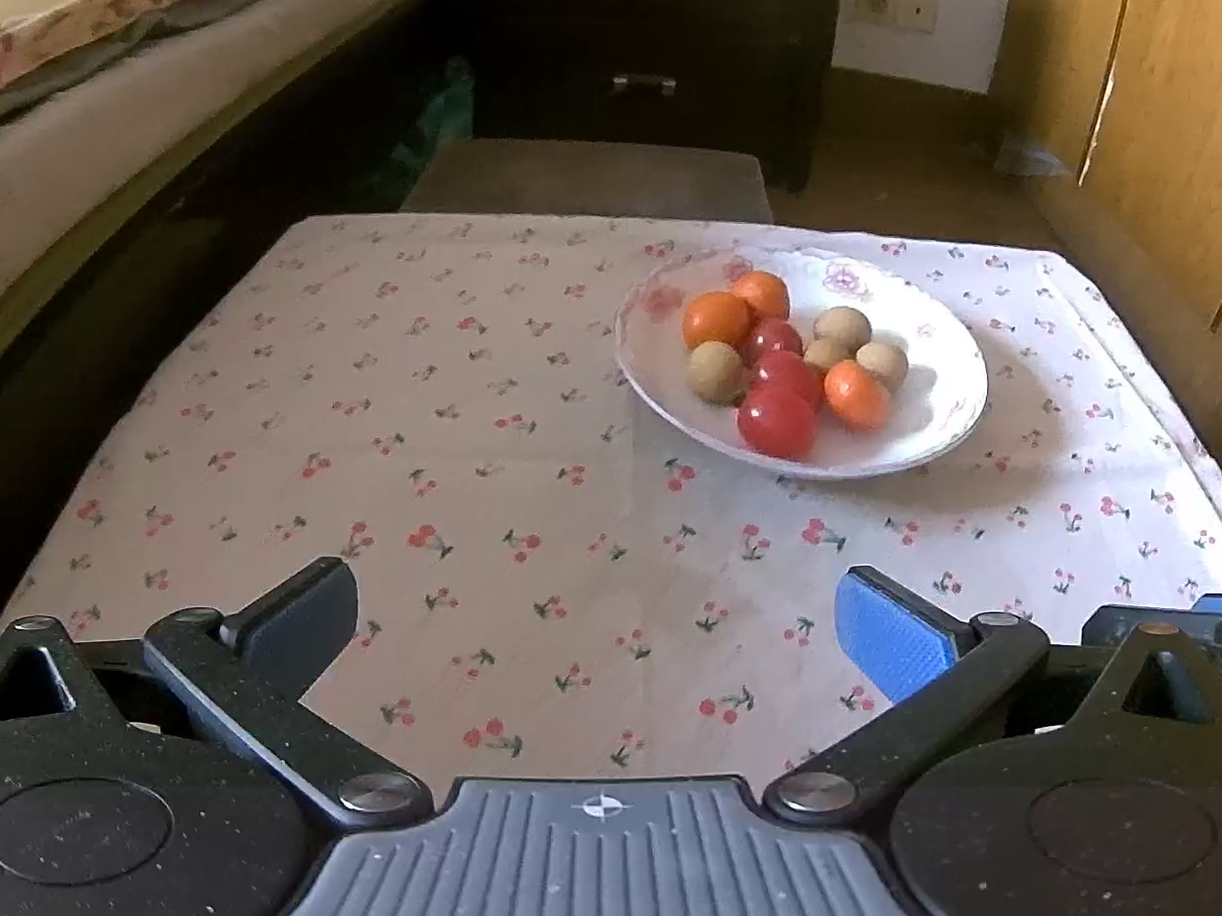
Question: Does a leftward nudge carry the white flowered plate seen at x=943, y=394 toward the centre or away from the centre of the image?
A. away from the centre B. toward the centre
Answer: B. toward the centre

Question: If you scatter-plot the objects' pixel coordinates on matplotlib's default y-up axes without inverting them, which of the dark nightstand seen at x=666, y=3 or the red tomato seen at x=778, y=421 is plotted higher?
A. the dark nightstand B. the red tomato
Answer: B. the red tomato

